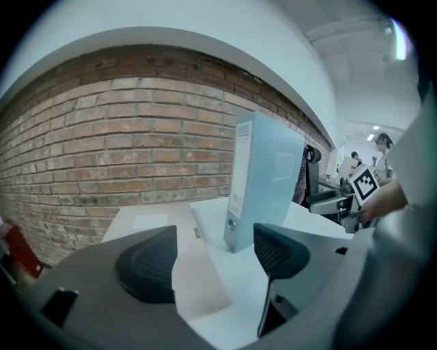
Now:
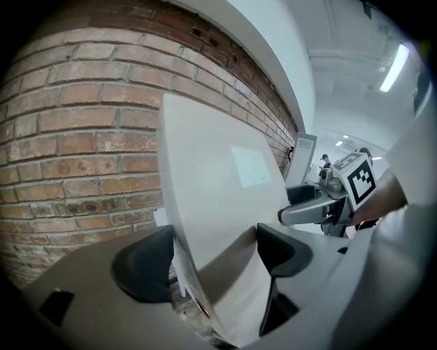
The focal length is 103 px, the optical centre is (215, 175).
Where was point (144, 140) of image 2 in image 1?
[122, 156]
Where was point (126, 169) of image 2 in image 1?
[113, 176]
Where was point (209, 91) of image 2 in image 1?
[169, 107]
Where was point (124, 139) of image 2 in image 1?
[110, 157]
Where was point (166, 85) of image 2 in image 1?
[132, 113]
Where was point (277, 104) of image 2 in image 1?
[271, 97]
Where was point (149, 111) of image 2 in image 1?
[123, 135]
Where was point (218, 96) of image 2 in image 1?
[180, 108]
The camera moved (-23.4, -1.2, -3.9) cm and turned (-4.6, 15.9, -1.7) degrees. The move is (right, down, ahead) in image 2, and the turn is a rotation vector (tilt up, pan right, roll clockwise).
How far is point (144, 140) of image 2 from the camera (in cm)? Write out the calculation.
Match in image 1: (122, 156)
Lens distortion: too large to triangulate
Depth by eye ~ 23.4 cm
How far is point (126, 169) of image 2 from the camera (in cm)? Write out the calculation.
Match in image 1: (113, 176)
Lens distortion: too large to triangulate
Depth by eye ~ 22.6 cm
